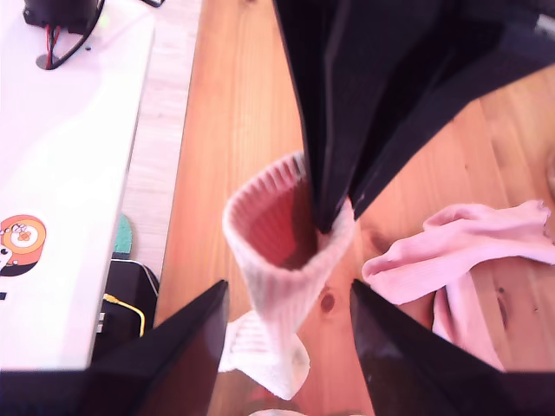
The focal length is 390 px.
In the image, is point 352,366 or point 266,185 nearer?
point 266,185

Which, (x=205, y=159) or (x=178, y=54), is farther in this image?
(x=178, y=54)

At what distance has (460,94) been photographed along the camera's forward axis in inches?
4.43

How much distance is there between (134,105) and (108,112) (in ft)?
0.081

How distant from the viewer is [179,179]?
0.356 metres

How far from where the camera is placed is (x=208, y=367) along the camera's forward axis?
10.6cm

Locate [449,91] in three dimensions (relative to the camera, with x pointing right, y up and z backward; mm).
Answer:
(46, 33, -110)

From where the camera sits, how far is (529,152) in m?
0.495

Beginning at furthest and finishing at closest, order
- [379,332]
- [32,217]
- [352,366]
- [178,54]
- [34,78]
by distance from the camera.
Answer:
[178,54]
[34,78]
[352,366]
[32,217]
[379,332]

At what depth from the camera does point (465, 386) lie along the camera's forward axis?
0.212ft

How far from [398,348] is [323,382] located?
0.802 feet

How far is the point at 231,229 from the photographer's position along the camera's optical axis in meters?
0.133

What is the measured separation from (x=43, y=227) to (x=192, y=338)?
0.253 meters

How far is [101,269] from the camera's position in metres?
0.294

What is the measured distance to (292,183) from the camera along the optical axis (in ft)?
0.478

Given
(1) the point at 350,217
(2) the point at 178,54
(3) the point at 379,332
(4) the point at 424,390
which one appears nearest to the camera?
(4) the point at 424,390

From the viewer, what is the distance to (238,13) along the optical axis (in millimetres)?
472

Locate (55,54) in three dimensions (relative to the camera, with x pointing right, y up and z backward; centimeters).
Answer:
(-20.9, 14.3, -36.1)

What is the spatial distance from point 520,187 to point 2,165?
1.712 feet

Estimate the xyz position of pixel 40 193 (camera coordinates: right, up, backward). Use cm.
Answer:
(-18.6, 1.2, -30.2)

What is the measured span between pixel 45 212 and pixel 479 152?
454 mm

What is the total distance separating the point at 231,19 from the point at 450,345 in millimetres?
465

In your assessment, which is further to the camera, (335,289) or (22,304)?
(335,289)
